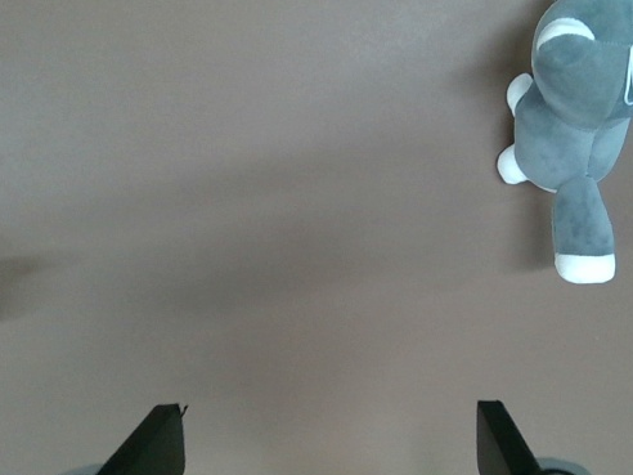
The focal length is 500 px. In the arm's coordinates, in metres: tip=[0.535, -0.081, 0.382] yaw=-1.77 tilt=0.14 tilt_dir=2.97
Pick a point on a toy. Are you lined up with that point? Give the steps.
Toy: at (615, 39)
Spot straight below the gripper: (347, 192)
Gap right in the image ~ 0.201 m
Gap up in the image ~ 0.140 m
Image right, in the arm's axes = (cos(yaw), sin(yaw)) = (cos(-1.77), sin(-1.77)) = (-0.198, -0.980)
Image up, in the arm's axes = (-sin(yaw), cos(yaw)) = (0.980, -0.198)
Move = gap right * image right + gap up * image up = 0.201 * (-0.198, -0.980) + 0.140 * (0.980, -0.198) = (0.097, -0.225) m
New position = tip + move = (0.535, -0.081) + (0.097, -0.225) = (0.632, -0.306) m
Distance to move = sqrt(0.097**2 + (-0.225)**2) = 0.245 m
Lined up (within 0.02 m)? 0.245 >= 0.02, so no
